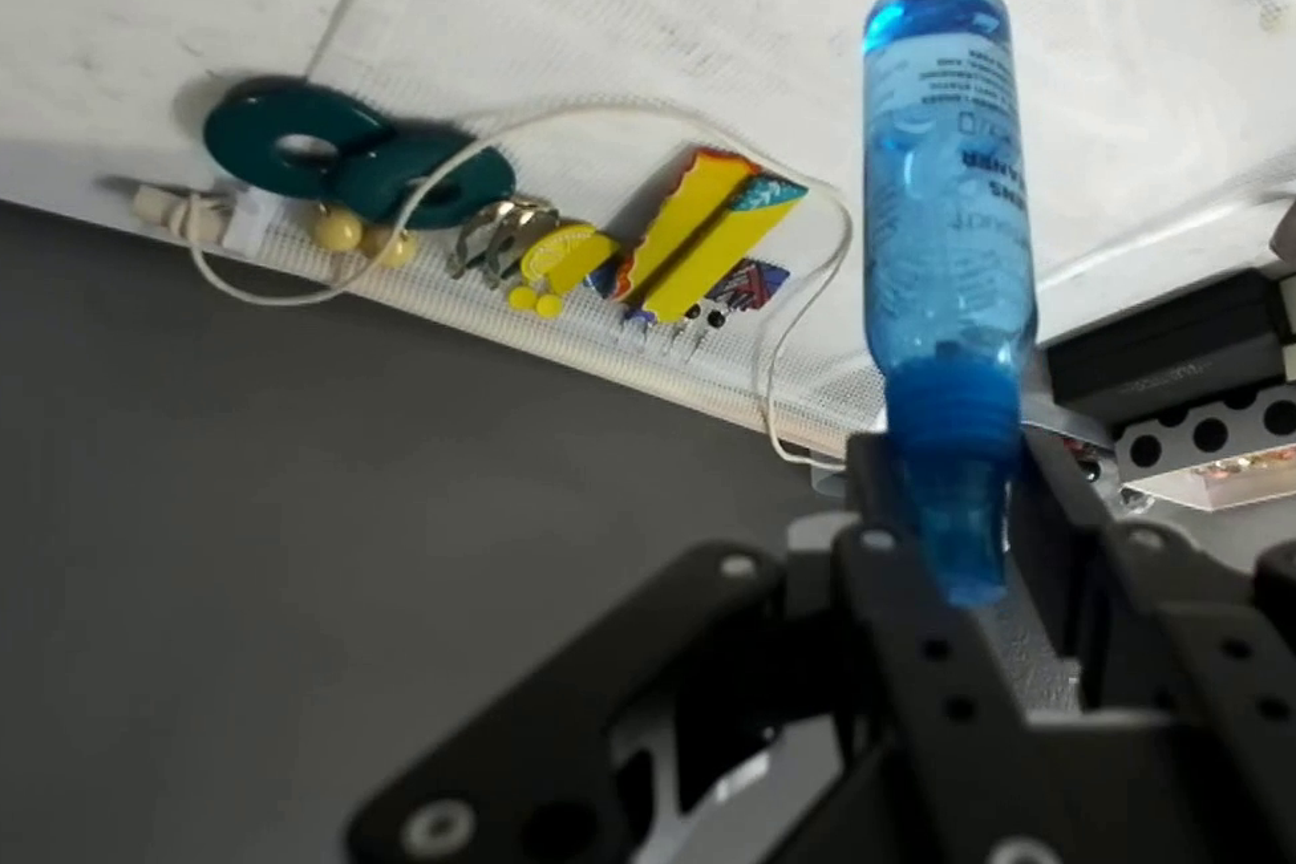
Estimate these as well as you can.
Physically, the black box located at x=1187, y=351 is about 10.9 cm in length.
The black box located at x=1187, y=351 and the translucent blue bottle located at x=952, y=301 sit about 32.0 cm from each other.
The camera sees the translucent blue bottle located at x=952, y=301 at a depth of 17.1 cm.
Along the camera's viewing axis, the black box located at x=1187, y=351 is 44.9 cm out.
